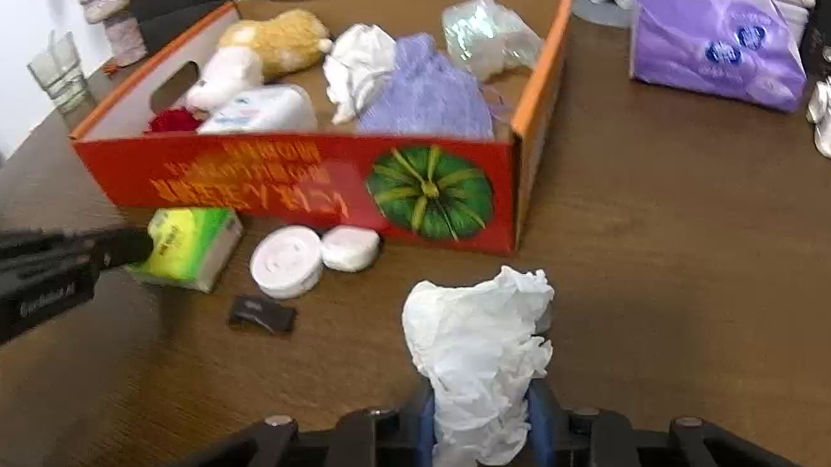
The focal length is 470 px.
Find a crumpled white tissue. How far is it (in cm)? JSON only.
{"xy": [476, 330], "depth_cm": 13.3}
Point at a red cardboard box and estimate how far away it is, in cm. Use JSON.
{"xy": [261, 178], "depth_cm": 21.7}
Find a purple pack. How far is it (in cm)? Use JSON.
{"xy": [717, 45], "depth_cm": 27.4}
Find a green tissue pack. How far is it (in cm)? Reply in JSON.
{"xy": [192, 241], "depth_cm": 22.5}
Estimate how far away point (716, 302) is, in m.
0.204
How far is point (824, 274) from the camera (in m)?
0.208
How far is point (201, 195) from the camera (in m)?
0.243
